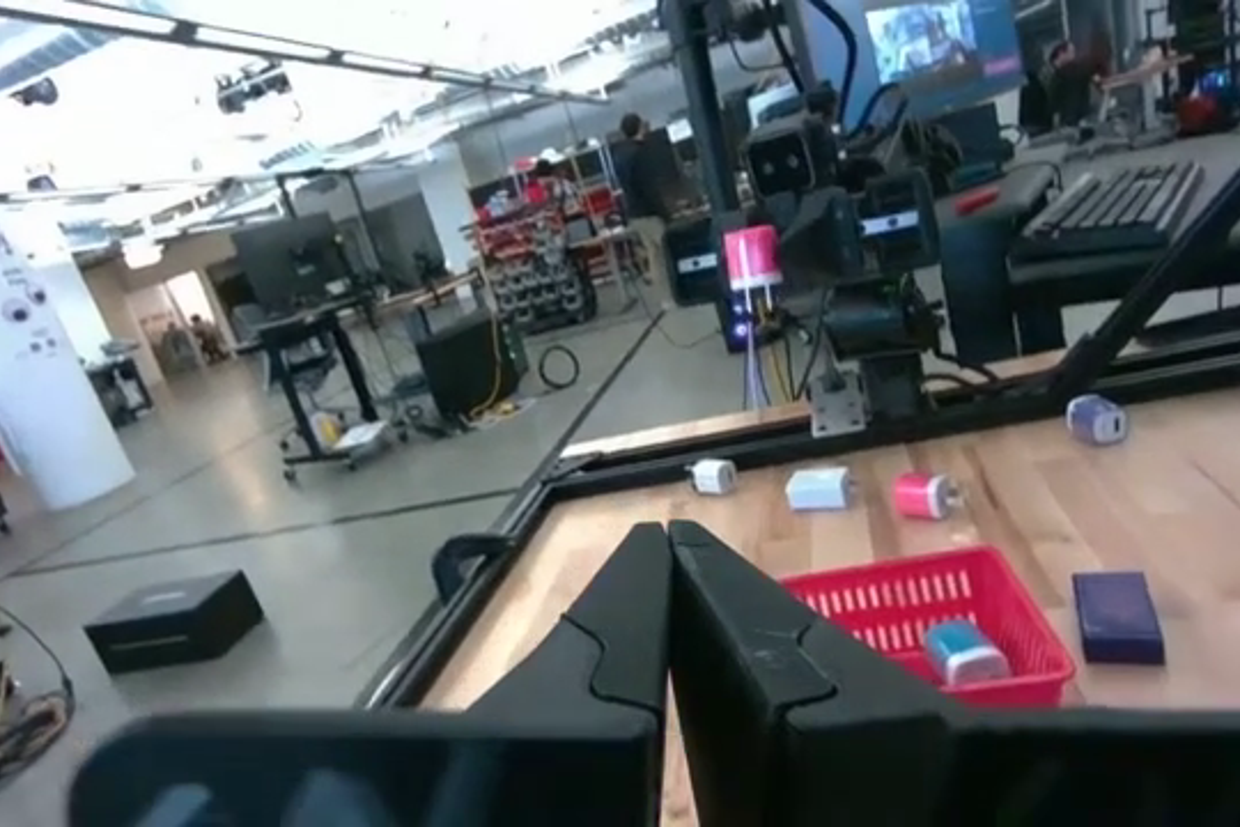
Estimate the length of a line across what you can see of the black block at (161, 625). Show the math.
Physical size ≈ 62.0 cm
Endpoints: (89, 637), (261, 609)
Apparent size = √((261 − 89)² + (637 − 609)²) = 174 px
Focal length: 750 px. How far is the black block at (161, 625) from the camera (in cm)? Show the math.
Depth = focal length × physical size ÷ apparent size = 750 × 62.0 ÷ 174 = 267.2 cm
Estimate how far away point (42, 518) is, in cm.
517.3
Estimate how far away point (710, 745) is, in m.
0.08
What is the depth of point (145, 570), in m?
3.60
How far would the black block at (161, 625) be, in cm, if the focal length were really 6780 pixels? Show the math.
Depth = focal length × physical size ÷ apparent size = 6780 × 62.0 ÷ 174 = 2415.9 cm
